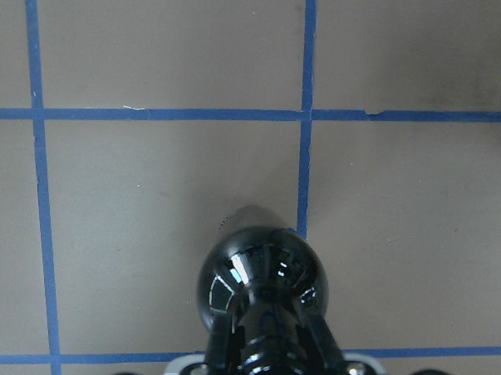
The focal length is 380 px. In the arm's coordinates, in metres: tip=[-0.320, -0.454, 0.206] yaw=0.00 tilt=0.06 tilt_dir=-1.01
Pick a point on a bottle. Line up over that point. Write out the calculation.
Bottle: pixel (262, 269)
Going straight down, the gripper lands at: (243, 226)
Error right in the image ~ 0.002 m
Error up in the image ~ 0.017 m (as if seen from straight overhead; perspective puts the point's pixel below the landing spot)
Image right, in the arm's axes = (cos(yaw), sin(yaw)) = (cos(0.00), sin(0.00)) = (1.000, 0.000)
Image up, in the arm's axes = (-sin(yaw), cos(yaw)) = (0.000, 1.000)
Move = error right * image right + error up * image up = 0.002 * (1.000, 0.000) + 0.017 * (0.000, 1.000) = (0.002, 0.017) m
Target = tip + move = (-0.320, -0.454) + (0.002, 0.017) = (-0.318, -0.437) m
Distance to move = sqrt(0.002**2 + 0.017**2) = 0.017 m
Lined up before moving (within 0.02 m)? 0.017 < 0.02, so yes
